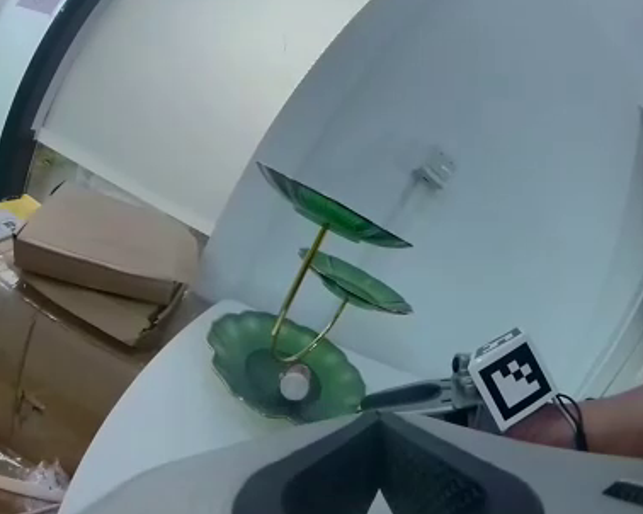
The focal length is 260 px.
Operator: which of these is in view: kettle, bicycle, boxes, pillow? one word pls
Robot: Boxes
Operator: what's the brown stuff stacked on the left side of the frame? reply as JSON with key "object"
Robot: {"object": "cardboard boxes"}
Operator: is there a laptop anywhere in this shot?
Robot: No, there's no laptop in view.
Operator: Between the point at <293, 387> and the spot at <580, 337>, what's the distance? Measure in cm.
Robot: 162.8
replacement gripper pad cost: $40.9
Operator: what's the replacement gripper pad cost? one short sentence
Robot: The replacement gripper pad costs $40.9.
